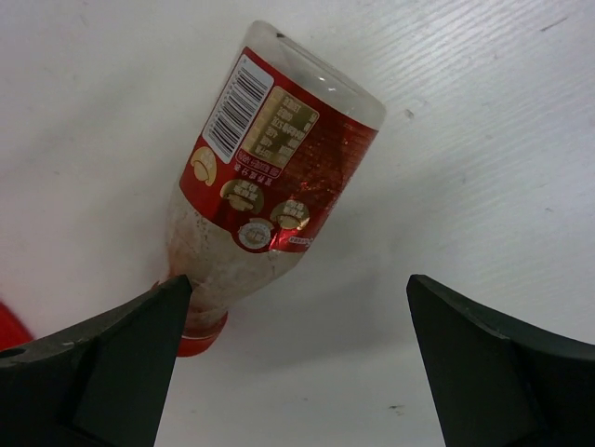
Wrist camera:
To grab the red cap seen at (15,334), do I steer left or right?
left

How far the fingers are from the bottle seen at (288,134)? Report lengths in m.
0.062 m

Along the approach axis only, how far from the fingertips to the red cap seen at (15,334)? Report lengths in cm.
1.8 cm

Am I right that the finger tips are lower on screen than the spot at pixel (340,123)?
yes

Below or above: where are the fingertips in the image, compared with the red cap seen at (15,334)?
above

